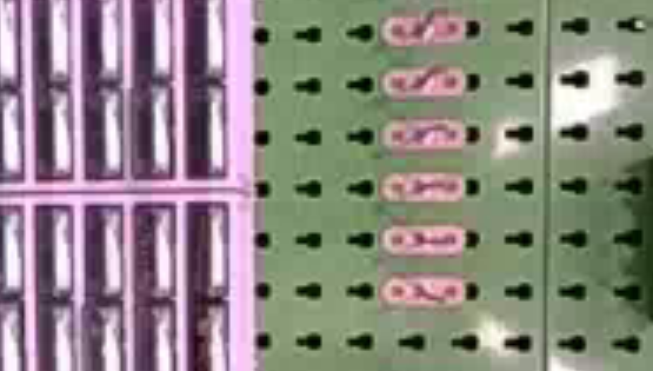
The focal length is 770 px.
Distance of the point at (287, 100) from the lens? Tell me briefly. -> Roughly 76.1 centimetres.
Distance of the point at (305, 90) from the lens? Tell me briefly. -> Roughly 79.3 centimetres.
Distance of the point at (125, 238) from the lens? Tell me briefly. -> Roughly 59.7 centimetres.
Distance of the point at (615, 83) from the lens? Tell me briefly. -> Roughly 77.9 centimetres.
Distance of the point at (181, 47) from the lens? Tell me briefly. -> Roughly 60.6 centimetres.
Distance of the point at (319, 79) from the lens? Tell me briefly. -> Roughly 76.2 centimetres.
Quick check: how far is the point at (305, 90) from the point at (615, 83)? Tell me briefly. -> Estimated: 29.7 centimetres.
